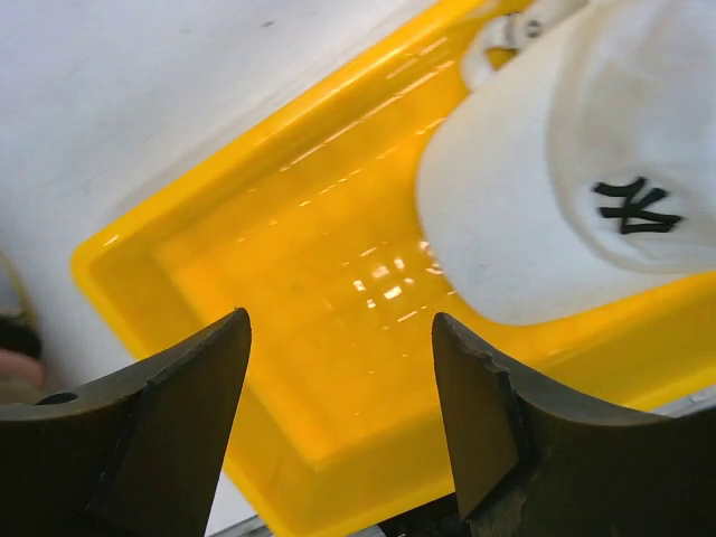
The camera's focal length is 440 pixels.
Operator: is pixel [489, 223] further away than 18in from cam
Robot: no
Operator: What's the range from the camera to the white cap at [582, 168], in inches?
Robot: I'd say 8.1in.
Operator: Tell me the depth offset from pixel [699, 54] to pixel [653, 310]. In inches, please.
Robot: Around 5.0in deeper.
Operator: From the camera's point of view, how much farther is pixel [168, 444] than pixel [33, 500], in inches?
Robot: The gap is 1.2in.
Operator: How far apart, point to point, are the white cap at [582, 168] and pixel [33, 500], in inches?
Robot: Around 8.9in.
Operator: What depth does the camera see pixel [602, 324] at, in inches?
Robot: Somewhere near 11.7in.
